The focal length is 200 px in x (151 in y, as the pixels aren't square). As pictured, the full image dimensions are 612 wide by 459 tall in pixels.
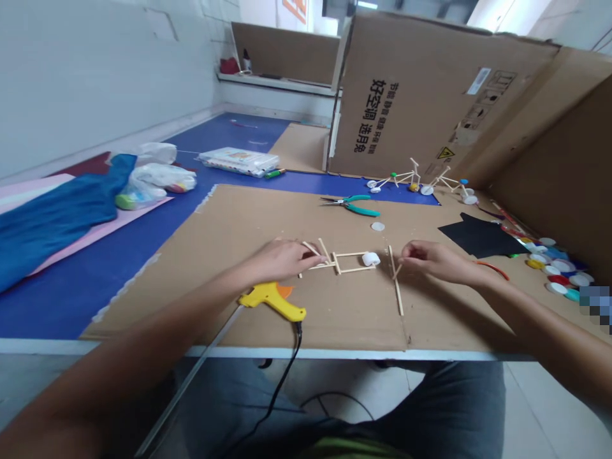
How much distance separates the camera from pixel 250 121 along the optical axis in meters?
1.053

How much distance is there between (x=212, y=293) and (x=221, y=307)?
0.032 metres

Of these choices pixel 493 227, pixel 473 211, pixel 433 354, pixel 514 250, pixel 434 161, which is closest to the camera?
pixel 433 354

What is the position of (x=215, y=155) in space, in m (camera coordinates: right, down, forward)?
(-0.278, -0.308, 0.683)

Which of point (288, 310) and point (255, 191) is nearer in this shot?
point (288, 310)

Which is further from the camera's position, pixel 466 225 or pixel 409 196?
pixel 409 196

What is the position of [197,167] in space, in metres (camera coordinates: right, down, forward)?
(-0.350, -0.270, 0.720)

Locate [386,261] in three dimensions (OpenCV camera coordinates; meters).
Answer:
(0.174, 0.091, 0.409)

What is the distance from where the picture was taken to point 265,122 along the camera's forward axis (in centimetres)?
107.3

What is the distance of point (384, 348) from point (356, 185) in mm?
579

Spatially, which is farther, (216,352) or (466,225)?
(466,225)

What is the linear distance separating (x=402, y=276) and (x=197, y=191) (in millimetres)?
608

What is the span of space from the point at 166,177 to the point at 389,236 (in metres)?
0.578

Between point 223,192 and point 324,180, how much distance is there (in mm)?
321

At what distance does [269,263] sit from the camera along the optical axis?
0.989ft

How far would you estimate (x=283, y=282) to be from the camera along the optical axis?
1.189 feet

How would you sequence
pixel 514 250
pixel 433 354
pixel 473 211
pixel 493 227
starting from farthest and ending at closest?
1. pixel 473 211
2. pixel 493 227
3. pixel 514 250
4. pixel 433 354

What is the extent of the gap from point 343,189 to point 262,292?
477 millimetres

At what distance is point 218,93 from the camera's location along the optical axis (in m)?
1.144

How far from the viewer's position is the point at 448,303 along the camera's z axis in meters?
0.332

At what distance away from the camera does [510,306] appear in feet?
0.767

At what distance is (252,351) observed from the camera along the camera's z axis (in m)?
0.301

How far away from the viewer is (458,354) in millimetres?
274
